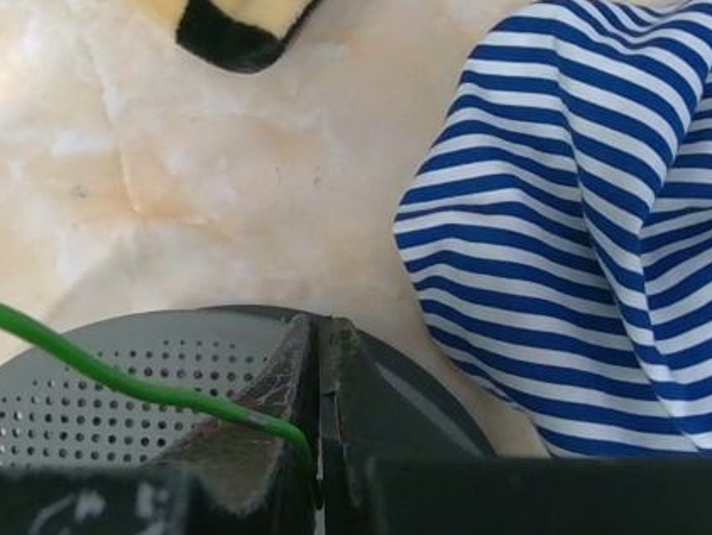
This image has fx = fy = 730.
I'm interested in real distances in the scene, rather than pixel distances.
**Between the spot at pixel (624, 56) and the spot at pixel (667, 149), what's the distance?**
Approximately 3.0 centimeters.

**Between the spot at pixel (558, 190) and the spot at pixel (663, 115), what's the distance?**
Approximately 3.7 centimeters.

**Between the spot at pixel (85, 9) and the spot at pixel (195, 356), what's the distance?**
Approximately 15.6 centimeters.

**Camera distance of the spot at pixel (667, 149)?**
Approximately 20.6 centimeters.

**How far from the camera would you say the spot at pixel (195, 356) is?**
Approximately 19.6 centimeters.

**Tell me the distance between the camera and the spot at pixel (558, 190).**
Approximately 22.6 centimeters.

**The spot at pixel (232, 219) and the spot at pixel (663, 115): which of them is farther from the lens?**
The spot at pixel (232, 219).

**What distance is the spot at pixel (85, 9) from the camera at?**
Approximately 27.2 centimeters.

